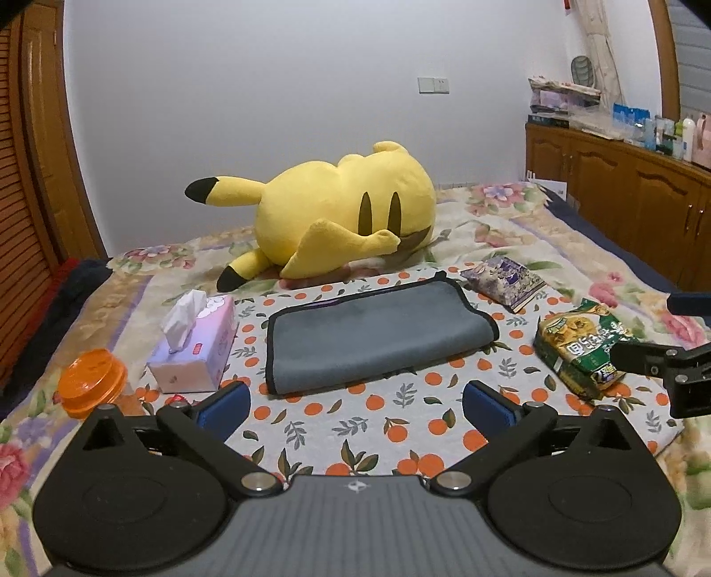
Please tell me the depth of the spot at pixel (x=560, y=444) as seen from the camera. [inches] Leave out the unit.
3.3
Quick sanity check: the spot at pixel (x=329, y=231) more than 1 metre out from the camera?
No
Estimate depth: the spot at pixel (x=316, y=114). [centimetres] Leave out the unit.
142.5
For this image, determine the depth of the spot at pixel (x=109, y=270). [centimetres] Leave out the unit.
72.0
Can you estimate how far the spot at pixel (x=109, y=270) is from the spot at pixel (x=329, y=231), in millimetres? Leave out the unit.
664
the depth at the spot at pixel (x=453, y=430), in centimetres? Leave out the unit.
31.6
